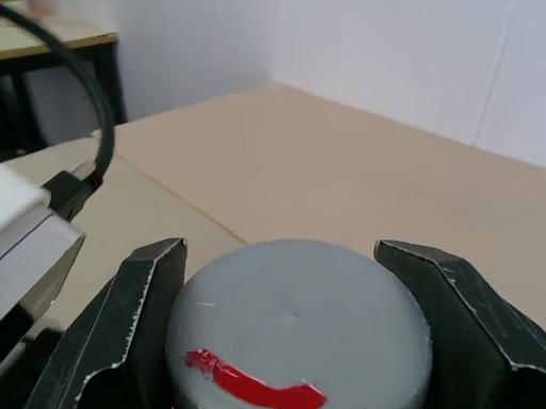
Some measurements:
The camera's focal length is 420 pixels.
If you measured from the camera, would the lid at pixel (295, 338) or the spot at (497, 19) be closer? lid at pixel (295, 338)
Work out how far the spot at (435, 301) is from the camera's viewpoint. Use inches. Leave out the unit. 2.9
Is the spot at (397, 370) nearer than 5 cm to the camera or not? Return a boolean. False
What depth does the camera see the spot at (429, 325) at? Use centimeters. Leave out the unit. 7.6
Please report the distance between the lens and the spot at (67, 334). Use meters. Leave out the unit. 0.061
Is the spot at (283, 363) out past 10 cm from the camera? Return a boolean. False
